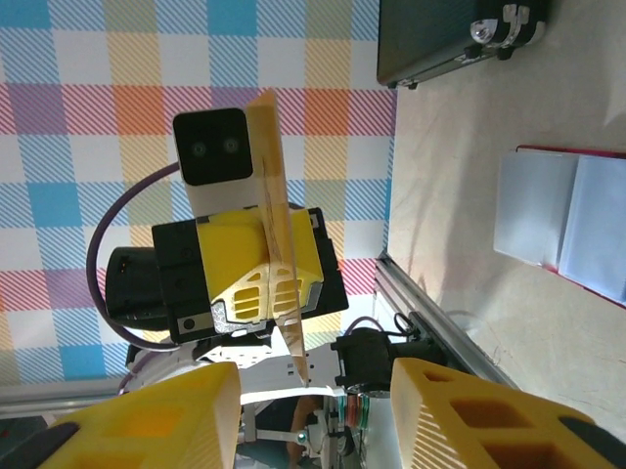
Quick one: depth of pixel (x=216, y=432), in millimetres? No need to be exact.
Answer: 72 mm
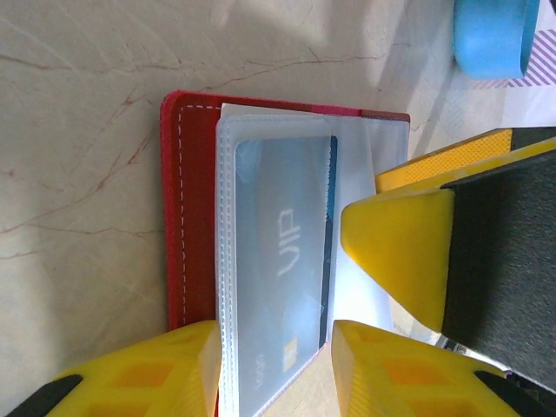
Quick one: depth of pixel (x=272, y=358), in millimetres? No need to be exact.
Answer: 114 mm
